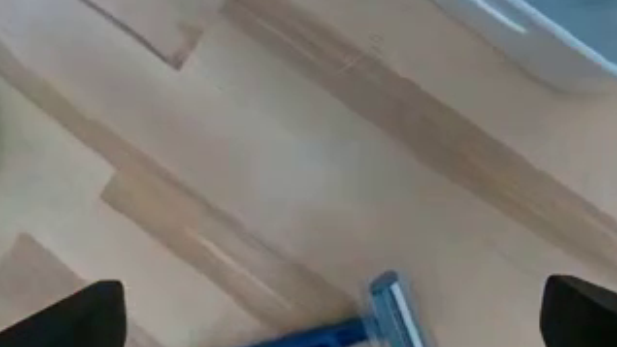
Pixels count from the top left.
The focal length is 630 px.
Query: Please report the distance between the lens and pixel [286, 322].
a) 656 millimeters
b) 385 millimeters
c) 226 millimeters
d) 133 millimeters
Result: c) 226 millimeters
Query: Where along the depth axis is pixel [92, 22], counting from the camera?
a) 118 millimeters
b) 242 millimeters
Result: b) 242 millimeters
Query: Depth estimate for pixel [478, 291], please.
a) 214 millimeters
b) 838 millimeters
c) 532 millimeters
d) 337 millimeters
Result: a) 214 millimeters
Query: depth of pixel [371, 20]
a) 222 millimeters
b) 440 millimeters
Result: a) 222 millimeters
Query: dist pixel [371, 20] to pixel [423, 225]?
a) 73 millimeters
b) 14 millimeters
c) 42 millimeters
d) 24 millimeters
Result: a) 73 millimeters
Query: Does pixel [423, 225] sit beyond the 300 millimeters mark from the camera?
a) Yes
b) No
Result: b) No
